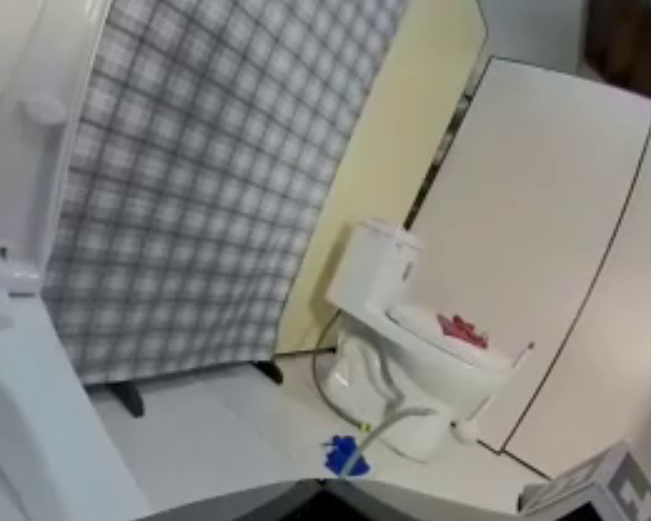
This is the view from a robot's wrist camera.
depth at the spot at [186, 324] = 36.5 inches
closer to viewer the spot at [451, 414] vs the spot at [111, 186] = the spot at [111, 186]
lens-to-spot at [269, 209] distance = 39.8 inches
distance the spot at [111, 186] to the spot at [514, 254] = 61.8 inches
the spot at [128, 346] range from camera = 31.5 inches
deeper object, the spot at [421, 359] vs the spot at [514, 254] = the spot at [514, 254]
